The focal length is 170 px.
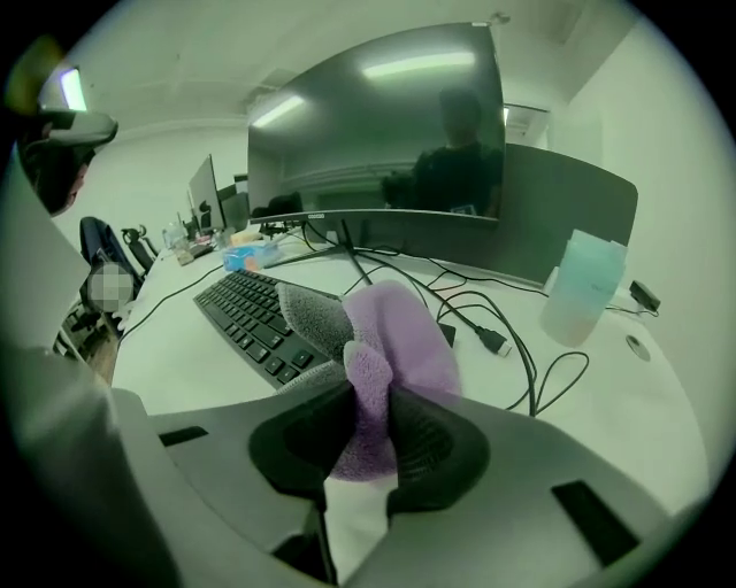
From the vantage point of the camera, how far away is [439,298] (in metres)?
0.27

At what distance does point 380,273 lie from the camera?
353mm

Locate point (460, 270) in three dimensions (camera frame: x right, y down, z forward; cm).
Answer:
(19.0, -5.8, 35.2)

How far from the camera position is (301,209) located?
33.8 cm

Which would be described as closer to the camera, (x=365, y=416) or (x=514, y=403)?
(x=365, y=416)

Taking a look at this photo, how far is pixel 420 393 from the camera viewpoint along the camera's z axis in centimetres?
8.3

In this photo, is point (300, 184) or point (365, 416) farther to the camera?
point (300, 184)

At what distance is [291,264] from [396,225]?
10.90 inches

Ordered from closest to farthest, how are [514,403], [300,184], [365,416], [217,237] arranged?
1. [365,416]
2. [514,403]
3. [300,184]
4. [217,237]

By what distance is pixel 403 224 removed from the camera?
0.38 metres

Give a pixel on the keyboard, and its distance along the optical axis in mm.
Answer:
(266,322), 193 mm

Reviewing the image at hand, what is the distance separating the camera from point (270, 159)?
32.9 cm

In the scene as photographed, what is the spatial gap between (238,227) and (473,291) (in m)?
1.15

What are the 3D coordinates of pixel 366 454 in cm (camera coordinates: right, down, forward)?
(-0.4, 9.9, 8.8)

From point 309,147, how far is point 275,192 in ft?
0.49

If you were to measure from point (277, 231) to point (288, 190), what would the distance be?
1.334 feet

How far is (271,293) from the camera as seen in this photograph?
0.24 m

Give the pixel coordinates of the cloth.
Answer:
[385, 343]

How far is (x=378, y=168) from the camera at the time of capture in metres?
0.23
